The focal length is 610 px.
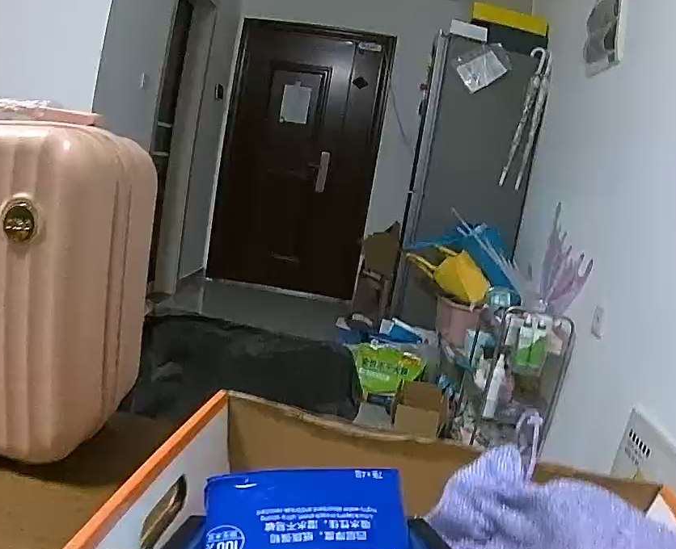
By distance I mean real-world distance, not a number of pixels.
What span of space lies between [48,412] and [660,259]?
143.2 cm

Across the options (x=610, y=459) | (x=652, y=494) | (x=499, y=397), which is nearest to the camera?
(x=652, y=494)

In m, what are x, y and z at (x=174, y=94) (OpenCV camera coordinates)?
(-1.031, -1.194, 3.712)

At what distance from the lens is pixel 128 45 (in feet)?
8.693

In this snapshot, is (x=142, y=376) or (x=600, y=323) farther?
(x=600, y=323)

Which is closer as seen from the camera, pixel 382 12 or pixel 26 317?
pixel 26 317

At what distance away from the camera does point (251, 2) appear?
172.82 inches

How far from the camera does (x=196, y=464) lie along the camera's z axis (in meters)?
0.346

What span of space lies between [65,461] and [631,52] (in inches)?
77.20

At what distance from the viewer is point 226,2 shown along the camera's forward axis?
4027mm

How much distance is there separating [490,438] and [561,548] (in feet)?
6.096

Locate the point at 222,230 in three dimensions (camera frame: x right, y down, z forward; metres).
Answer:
(-0.902, -0.361, 4.732)

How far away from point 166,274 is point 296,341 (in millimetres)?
2906

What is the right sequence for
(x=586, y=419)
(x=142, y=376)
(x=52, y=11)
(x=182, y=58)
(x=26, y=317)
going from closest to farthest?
1. (x=26, y=317)
2. (x=142, y=376)
3. (x=586, y=419)
4. (x=52, y=11)
5. (x=182, y=58)

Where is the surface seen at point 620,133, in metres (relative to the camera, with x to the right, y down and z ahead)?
(0.897, -0.483, 1.762)

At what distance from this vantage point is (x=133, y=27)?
2649 millimetres

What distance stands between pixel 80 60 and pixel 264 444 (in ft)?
8.208

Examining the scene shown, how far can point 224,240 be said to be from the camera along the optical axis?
15.594 ft

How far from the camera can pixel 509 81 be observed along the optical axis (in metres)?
2.765

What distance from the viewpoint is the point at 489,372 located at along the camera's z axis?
6.494 feet

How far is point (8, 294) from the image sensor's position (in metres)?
0.338

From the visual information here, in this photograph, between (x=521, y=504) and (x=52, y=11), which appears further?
(x=52, y=11)

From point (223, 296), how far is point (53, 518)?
4.104 metres
